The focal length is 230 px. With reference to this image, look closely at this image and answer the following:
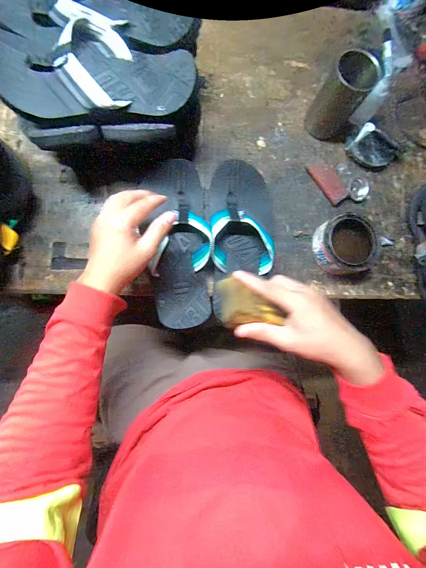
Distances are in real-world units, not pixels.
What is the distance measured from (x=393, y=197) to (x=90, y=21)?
578mm

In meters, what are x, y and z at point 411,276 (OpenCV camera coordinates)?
(0.391, -0.015, 0.459)

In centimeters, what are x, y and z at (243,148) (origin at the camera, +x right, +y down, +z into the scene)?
(6.0, -26.7, 46.1)

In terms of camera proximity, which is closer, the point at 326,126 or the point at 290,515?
the point at 290,515

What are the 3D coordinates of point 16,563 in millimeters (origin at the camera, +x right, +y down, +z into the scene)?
(-146, 208, 174)

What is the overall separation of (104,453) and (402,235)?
66.1cm

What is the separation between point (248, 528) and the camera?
206 millimetres

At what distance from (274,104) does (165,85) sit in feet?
0.872

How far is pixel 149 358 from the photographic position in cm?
43.0

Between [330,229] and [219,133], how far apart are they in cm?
28.3

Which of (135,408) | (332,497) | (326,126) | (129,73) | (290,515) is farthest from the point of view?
(326,126)

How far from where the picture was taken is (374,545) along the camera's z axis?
0.655 feet

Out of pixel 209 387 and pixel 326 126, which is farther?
pixel 326 126

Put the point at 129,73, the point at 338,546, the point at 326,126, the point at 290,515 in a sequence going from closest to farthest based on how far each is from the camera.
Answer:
the point at 338,546 < the point at 290,515 < the point at 129,73 < the point at 326,126

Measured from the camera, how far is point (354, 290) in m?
0.440

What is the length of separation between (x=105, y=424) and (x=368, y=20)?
38.84 inches

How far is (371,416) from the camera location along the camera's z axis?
26.8cm

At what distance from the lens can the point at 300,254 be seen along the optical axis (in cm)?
43.8

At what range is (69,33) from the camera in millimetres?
302

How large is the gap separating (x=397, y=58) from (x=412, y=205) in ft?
1.118

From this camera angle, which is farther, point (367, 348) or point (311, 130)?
point (311, 130)

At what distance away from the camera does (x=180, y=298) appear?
38.0cm

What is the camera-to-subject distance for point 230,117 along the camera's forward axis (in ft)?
1.542
